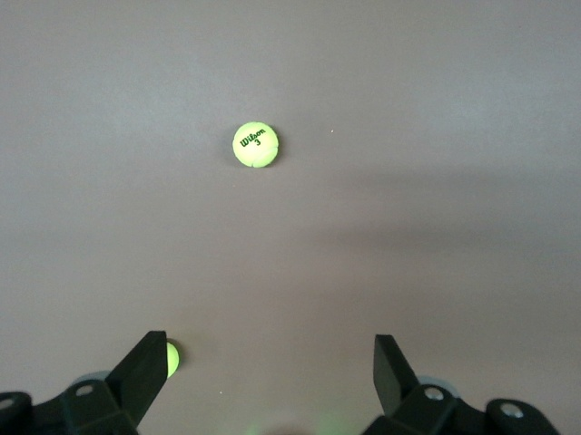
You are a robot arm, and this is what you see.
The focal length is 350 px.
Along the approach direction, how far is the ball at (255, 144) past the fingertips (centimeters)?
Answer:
approximately 36 centimeters
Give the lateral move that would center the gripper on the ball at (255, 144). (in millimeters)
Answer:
left 45 millimeters
